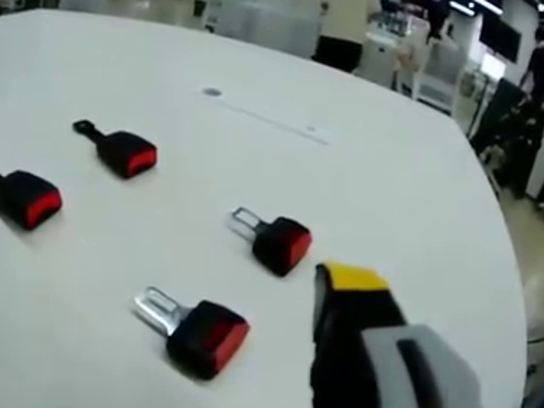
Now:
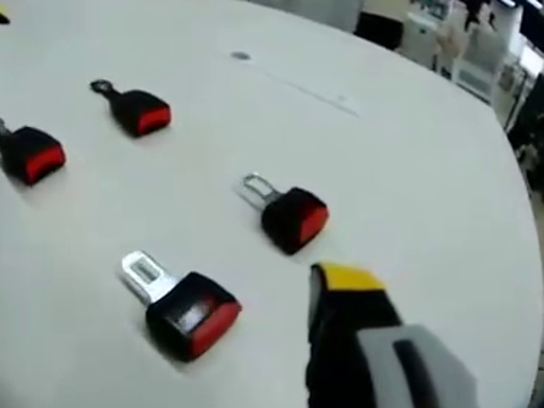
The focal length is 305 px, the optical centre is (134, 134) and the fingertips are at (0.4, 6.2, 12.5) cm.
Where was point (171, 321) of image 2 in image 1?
[191, 344]
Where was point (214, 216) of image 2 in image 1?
[209, 249]
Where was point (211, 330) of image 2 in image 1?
[228, 349]
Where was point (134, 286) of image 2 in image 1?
[150, 319]
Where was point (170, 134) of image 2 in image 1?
[157, 174]
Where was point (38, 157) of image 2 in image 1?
[37, 203]
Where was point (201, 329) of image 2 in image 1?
[220, 349]
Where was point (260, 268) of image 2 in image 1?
[257, 292]
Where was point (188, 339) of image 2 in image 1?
[210, 359]
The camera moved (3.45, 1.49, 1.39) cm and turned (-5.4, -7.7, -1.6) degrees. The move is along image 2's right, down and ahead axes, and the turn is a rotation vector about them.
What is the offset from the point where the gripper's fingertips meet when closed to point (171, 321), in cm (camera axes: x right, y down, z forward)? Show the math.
In image 1: (191, 344)
Lens distortion: too large to triangulate
Depth by eye: about 15.2 cm
Right of the camera: about 2.1 cm
Down from the camera: about 10.8 cm
From the fingertips = (right, down, depth) - fingertips = (2.1, 10.8, 15.2) - (0.4, 6.2, 12.5) = (1.7, 4.6, 2.7) cm
Between the fingers? no
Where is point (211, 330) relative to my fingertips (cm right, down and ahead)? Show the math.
In image 1: (228, 349)
Lens distortion: too large to triangulate
Depth by eye: about 14.7 cm
Right of the camera: about 4.5 cm
Down from the camera: about 11.5 cm
From the fingertips = (right, down, depth) - fingertips = (4.5, 11.5, 14.7) - (0.4, 6.2, 12.5) = (4.1, 5.3, 2.2) cm
Between the fingers? no
